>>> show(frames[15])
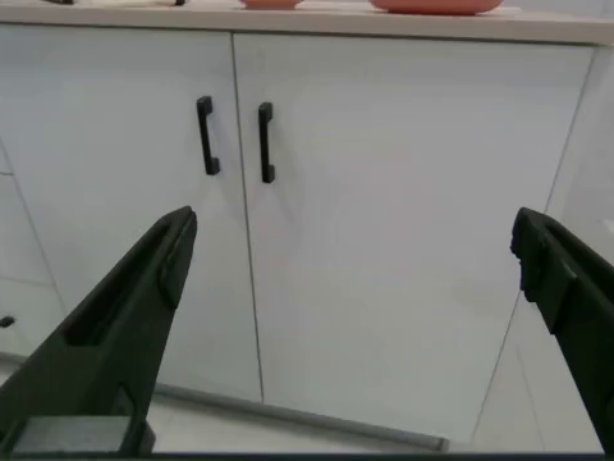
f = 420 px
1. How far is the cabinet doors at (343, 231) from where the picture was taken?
Approx. 0.587 metres.
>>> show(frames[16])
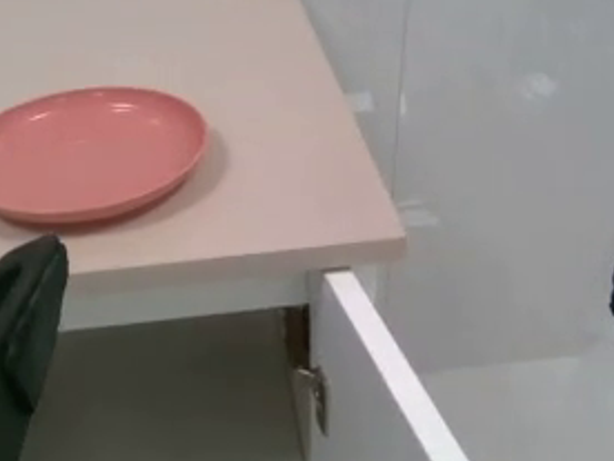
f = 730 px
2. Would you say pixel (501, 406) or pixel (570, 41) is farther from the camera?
Pixel (501, 406).
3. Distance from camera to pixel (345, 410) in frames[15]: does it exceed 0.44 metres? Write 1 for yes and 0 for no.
1
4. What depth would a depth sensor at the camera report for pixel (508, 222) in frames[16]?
Approx. 1.257 metres.
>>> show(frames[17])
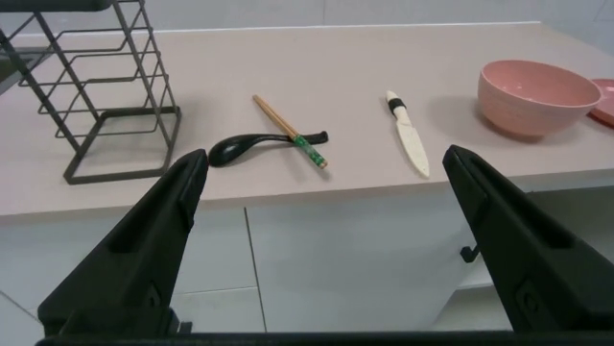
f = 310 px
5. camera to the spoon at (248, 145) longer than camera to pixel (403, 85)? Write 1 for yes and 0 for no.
0
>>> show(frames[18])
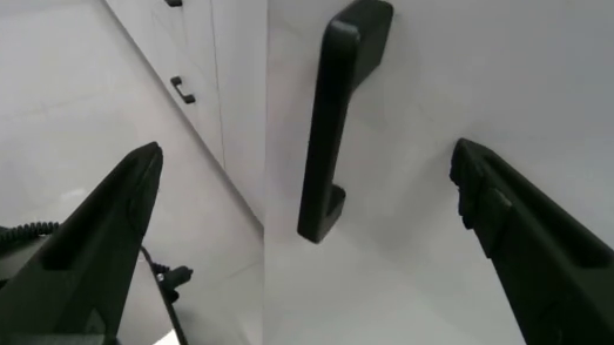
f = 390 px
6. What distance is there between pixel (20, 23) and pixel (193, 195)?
Approx. 1.160 metres.
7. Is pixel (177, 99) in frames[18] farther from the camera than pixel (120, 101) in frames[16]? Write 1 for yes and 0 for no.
1
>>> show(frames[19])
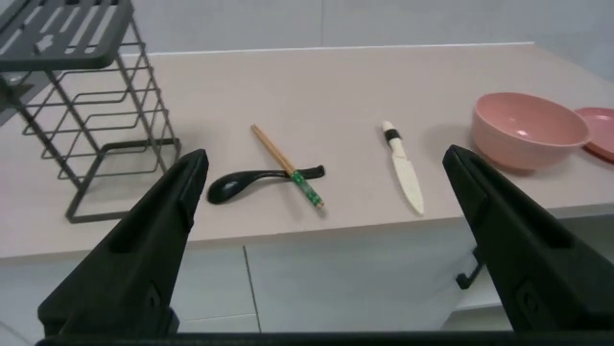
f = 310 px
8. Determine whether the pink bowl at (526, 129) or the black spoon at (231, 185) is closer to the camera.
The black spoon.
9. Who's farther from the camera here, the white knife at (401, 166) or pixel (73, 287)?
The white knife at (401, 166).
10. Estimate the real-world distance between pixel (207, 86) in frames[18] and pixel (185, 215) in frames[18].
Approx. 0.312 metres.
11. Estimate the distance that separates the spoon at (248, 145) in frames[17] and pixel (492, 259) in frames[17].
Approx. 0.341 metres.
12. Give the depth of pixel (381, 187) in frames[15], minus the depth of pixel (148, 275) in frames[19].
0.462 metres.
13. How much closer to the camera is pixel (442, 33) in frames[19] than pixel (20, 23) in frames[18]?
0.527 metres.
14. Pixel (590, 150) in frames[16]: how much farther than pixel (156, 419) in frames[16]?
Approx. 0.424 metres.
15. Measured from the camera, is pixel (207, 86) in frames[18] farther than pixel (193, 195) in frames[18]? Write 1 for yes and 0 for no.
0
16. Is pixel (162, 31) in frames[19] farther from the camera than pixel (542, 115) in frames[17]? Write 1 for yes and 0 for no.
1
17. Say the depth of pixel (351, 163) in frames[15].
Approx. 0.535 metres.
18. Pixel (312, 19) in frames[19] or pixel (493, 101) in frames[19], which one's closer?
Pixel (493, 101) in frames[19].
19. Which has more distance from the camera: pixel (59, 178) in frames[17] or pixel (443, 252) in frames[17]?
Pixel (443, 252) in frames[17].
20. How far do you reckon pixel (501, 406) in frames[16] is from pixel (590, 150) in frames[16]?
Approx. 0.450 metres.
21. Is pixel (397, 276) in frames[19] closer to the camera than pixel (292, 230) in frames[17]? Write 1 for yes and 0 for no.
0
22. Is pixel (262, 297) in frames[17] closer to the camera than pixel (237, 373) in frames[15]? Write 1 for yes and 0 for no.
1
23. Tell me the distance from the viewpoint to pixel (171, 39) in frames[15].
Approx. 0.510 metres.
